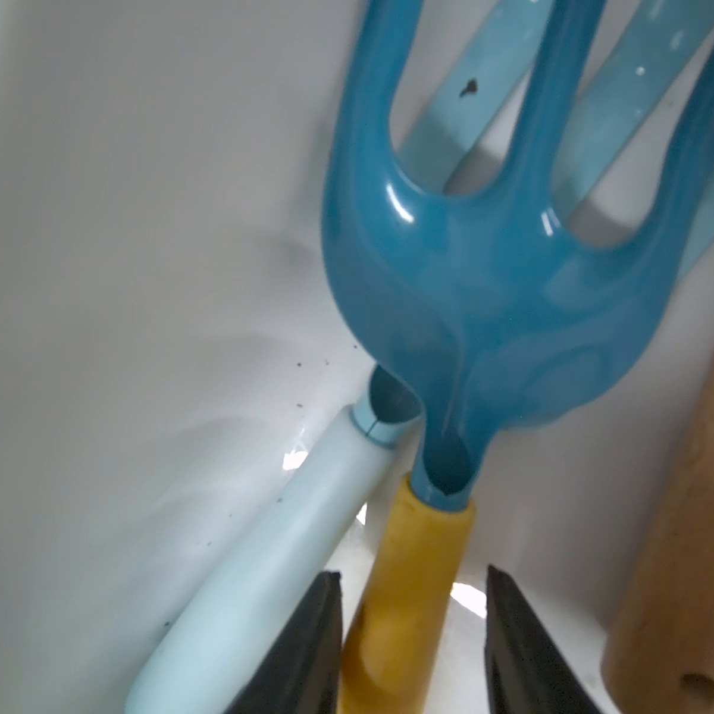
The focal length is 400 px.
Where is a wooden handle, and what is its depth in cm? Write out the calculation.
Location: (396, 628)
Opposite edges: (363, 592), (445, 613)
Apparent size = sqrt((445 - 363)**2 + (613 - 592)**2) = 85 px
Actual size ~ 1.7 cm
Depth = focal length * actual size / apparent size = 400 * 1.7 / 85 = 8.0 cm
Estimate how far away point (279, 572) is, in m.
0.095
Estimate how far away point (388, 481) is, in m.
0.105
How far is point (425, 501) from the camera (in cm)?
8.1
